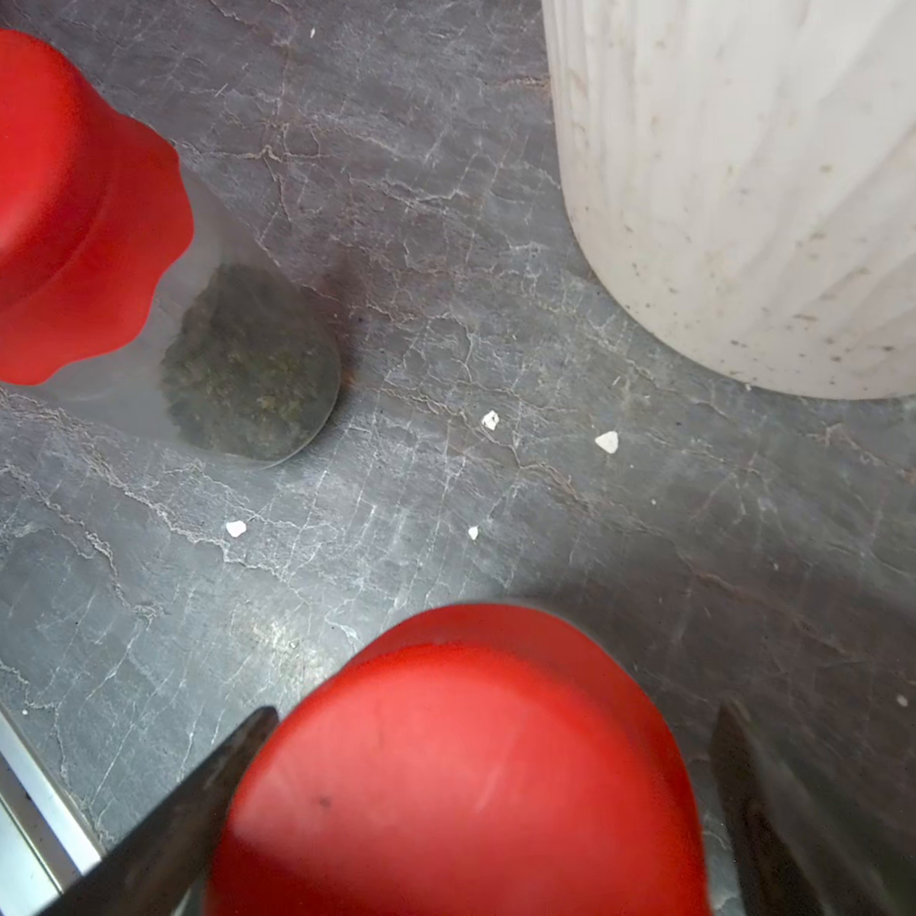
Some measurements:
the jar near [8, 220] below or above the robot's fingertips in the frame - above
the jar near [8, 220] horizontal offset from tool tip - left by 9.5 centimeters
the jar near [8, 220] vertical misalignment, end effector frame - up by 8.0 centimeters
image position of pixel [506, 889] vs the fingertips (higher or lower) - lower
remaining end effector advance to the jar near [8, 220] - 4.3 centimeters
